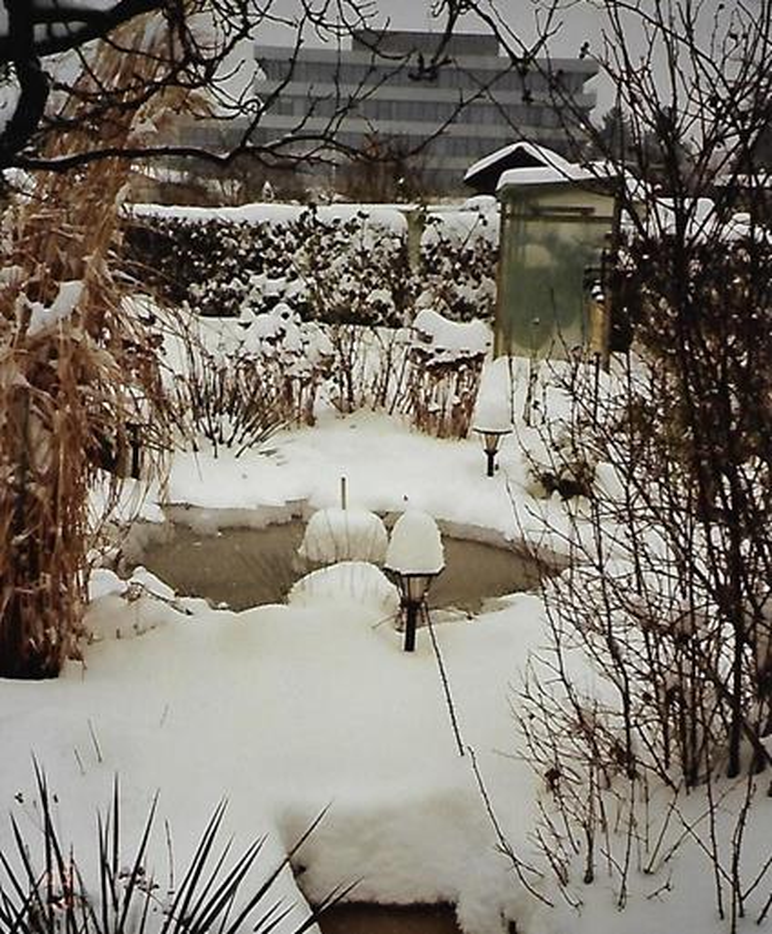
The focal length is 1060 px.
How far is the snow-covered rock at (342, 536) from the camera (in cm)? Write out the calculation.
Edges: (300, 542), (388, 542)
Physical span ≈ 38.0 cm
Span in pixels = 388 - 300 = 88 px
Distance = focal length × physical span / span in pixels = 1060 × 38.0 / 88 = 457.7 cm
